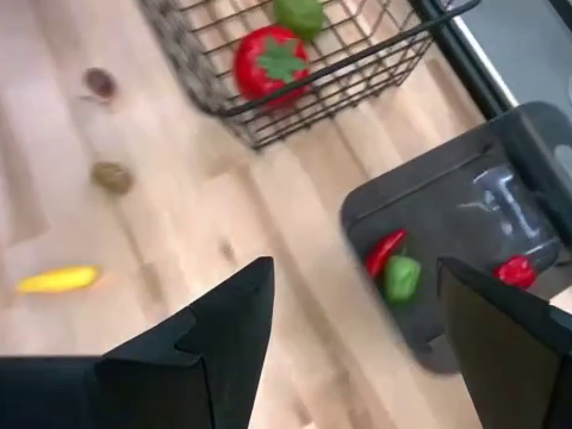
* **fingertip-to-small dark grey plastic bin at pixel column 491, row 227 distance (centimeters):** 28
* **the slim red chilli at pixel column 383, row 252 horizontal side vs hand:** right
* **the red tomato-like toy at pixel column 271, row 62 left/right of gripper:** left
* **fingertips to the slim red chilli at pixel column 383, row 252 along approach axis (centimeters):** 20
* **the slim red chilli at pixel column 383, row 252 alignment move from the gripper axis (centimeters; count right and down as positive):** (3, 9)
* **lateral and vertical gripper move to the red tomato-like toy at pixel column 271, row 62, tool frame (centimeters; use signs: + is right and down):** (-6, -6)
